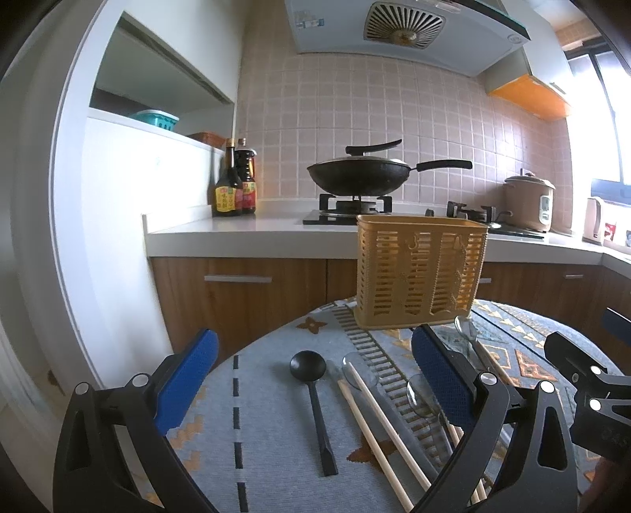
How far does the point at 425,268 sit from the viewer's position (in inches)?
11.27

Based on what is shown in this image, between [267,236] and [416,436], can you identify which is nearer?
[416,436]

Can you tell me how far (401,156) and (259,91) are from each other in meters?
0.685

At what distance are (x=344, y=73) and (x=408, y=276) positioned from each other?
3.274 feet

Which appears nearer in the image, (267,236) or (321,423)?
(321,423)

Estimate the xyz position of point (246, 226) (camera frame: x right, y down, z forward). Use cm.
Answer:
(-14.6, -7.4, 49.6)

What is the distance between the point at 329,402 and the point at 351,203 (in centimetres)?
57.8

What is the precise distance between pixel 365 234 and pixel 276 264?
0.218 metres

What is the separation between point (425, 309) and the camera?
0.304 m

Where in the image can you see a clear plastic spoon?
(359, 366)

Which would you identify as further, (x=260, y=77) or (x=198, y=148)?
(x=260, y=77)

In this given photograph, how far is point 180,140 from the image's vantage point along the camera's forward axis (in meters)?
0.530

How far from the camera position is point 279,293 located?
0.470m

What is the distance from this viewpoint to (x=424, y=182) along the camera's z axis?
94.4cm

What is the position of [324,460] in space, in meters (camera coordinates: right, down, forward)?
(0.007, 0.150, 0.137)

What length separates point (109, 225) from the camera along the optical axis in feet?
1.070

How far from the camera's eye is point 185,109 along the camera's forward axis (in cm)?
81.9

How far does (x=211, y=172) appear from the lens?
758 mm
